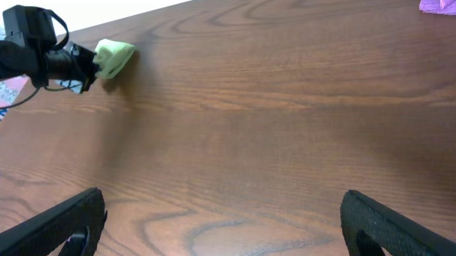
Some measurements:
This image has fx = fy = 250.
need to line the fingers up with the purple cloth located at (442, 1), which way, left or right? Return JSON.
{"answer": "right"}

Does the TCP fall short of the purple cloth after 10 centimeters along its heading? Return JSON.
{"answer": true}

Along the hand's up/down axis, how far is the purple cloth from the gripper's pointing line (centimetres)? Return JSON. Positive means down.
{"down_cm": -8.1}

